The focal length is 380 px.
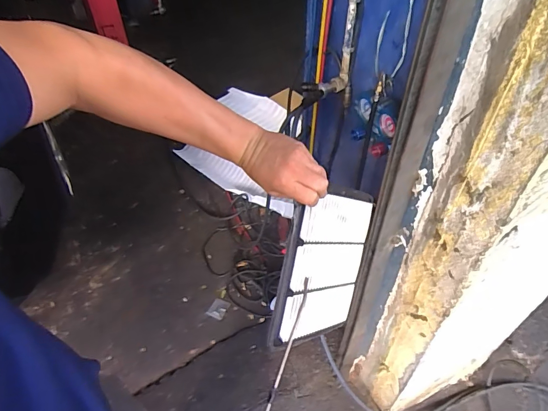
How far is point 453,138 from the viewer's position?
666 millimetres

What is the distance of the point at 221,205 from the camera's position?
2368mm

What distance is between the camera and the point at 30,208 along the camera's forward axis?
2041 millimetres

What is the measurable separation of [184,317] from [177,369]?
0.837 feet

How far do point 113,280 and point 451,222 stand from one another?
179.6 cm

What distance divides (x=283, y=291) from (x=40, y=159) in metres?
1.849

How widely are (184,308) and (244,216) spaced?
2.166 feet

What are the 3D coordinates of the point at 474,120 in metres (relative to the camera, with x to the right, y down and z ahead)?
(0.332, -0.140, 0.620)

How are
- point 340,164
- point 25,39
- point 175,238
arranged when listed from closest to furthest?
point 25,39 < point 340,164 < point 175,238

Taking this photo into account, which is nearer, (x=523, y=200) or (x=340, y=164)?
(x=523, y=200)

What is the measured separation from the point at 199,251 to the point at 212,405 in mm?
880

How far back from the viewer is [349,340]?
1299 millimetres

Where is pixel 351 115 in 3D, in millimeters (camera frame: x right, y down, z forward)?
(236, -269, 1150)

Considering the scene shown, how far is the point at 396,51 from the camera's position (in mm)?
918

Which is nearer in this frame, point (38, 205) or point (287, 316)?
point (287, 316)

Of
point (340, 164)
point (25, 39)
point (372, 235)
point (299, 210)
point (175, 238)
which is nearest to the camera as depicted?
point (25, 39)

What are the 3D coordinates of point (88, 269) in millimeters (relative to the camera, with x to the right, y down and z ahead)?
(-983, 345, 2075)

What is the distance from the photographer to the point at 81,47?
0.393 meters

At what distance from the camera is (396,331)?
41.55 inches

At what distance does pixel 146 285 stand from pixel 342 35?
60.98 inches

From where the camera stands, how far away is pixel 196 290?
1.955 meters

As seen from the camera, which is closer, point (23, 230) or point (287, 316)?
point (287, 316)

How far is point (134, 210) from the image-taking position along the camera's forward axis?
95.32 inches
